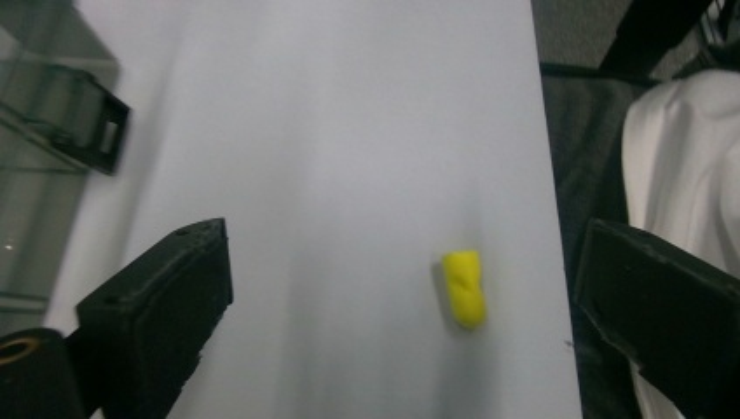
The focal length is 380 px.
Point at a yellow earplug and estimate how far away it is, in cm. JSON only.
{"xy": [461, 262], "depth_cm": 12.8}
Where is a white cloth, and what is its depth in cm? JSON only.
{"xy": [681, 124], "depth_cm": 21.6}
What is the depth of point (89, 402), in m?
0.057
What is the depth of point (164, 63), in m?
0.158
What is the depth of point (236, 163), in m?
0.146
